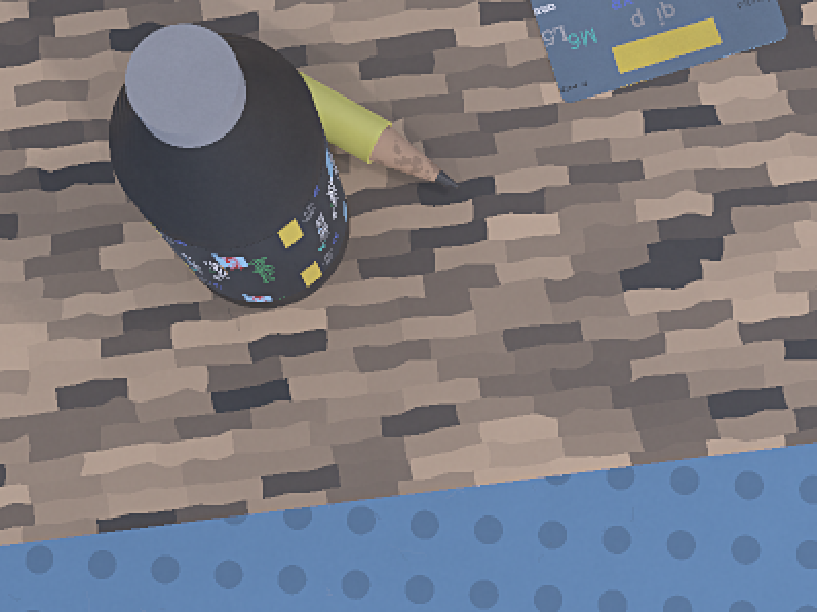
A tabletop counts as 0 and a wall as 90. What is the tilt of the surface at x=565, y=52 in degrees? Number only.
0
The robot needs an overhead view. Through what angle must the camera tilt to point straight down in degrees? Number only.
10
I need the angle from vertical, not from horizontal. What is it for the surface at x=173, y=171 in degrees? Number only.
28
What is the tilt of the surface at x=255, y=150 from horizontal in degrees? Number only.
62
